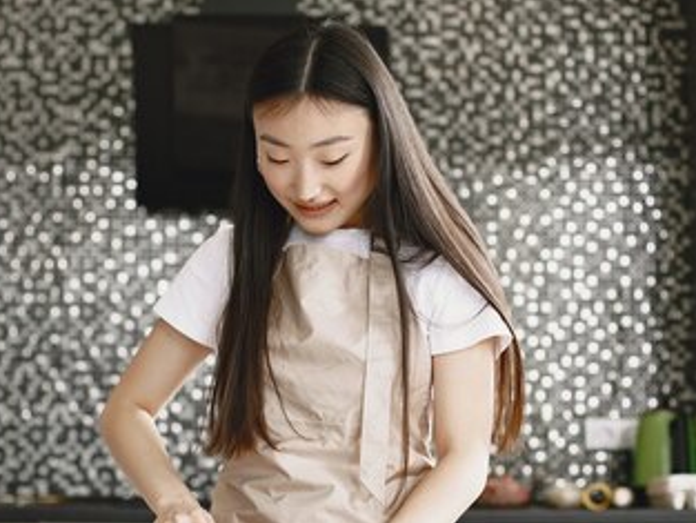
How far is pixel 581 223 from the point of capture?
410 cm

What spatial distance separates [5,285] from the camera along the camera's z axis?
4.03 meters

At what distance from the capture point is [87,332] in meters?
4.03

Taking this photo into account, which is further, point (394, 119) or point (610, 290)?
point (610, 290)

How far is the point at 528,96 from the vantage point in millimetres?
4126

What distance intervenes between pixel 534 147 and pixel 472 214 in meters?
0.22

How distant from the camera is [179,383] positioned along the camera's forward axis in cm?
221

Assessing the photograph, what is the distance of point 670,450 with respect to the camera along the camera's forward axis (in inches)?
152

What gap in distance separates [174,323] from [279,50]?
371mm

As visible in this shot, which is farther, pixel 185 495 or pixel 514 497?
pixel 514 497

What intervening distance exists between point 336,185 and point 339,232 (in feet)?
0.42

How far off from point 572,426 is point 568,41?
0.92 metres

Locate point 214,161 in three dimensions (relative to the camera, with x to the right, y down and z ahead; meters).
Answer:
(-0.30, -0.22, 3.88)

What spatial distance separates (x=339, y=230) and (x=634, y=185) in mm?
2064

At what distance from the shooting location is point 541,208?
410cm

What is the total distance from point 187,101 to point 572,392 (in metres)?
1.13

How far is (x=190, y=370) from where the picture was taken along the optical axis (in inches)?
87.4

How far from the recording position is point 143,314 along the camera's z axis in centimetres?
405

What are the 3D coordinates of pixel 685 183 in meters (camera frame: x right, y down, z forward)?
(0.80, -0.19, 4.09)

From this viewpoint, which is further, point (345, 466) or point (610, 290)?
point (610, 290)

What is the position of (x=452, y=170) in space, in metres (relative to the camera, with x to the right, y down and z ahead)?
(0.25, -0.22, 4.09)
